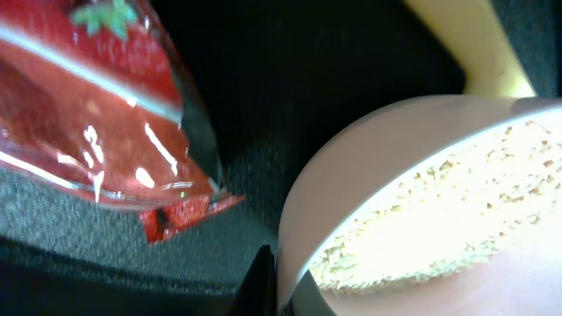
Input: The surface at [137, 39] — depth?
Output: About 5.2 centimeters.
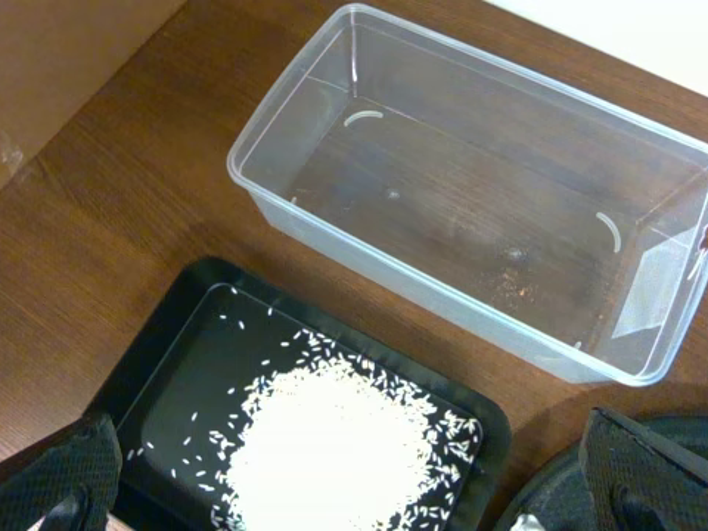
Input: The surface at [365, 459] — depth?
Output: About 35.6 centimeters.
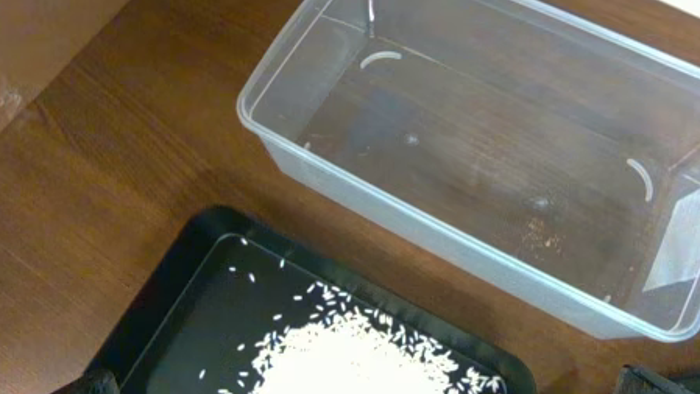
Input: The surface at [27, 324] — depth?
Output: About 39.5 centimeters.
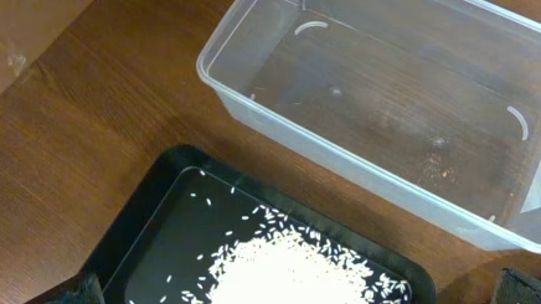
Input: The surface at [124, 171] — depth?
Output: About 42.4 centimeters.
